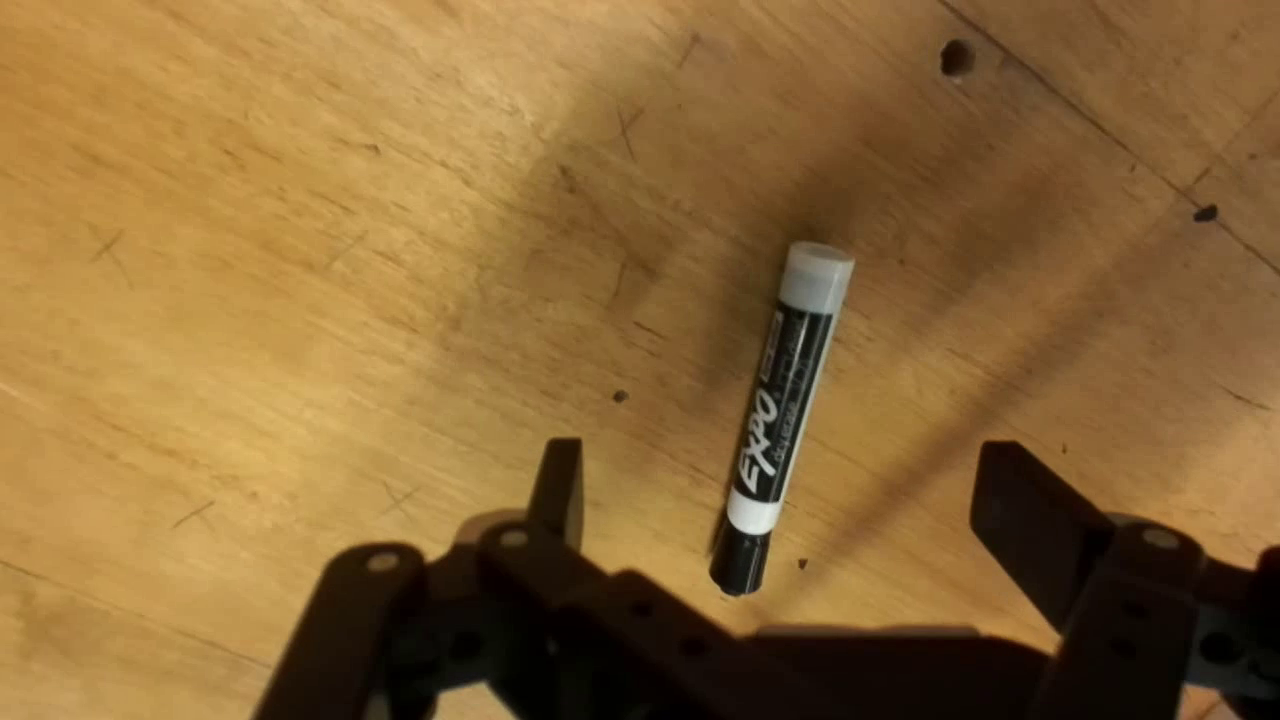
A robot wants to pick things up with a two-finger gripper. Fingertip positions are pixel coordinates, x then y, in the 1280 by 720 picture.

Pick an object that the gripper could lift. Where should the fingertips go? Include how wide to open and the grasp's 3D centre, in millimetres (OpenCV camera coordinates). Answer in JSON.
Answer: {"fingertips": [[705, 408], [827, 427]], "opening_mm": 39, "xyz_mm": [38, 17, 227]}

